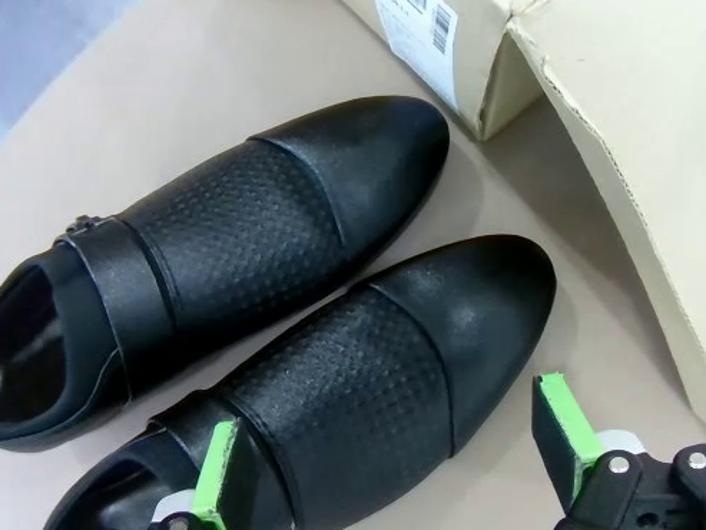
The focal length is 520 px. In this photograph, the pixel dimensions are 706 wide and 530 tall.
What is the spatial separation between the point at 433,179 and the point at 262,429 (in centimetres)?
13.2

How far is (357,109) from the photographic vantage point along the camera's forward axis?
0.752 feet

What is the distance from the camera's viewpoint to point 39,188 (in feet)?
0.94

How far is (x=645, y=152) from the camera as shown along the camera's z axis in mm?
151

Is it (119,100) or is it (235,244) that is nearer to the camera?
(235,244)

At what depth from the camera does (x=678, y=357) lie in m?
0.19

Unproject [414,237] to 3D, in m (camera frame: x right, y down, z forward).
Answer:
(0.030, -0.013, 0.248)

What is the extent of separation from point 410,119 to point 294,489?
0.16 m

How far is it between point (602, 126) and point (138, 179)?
23.8 cm

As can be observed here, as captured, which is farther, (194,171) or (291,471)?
(194,171)

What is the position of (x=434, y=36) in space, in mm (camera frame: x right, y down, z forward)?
(31, -87, 183)

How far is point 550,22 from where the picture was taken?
0.443ft

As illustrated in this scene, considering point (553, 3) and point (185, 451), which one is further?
point (185, 451)

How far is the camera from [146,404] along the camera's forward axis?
259mm

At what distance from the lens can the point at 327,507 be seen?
18.8 centimetres

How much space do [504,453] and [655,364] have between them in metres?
0.09

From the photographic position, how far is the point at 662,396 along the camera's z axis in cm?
22.1

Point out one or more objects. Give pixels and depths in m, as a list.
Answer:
- small metal buckle [79,227]: 0.193 m
- white barcode label [413,5]: 0.176 m
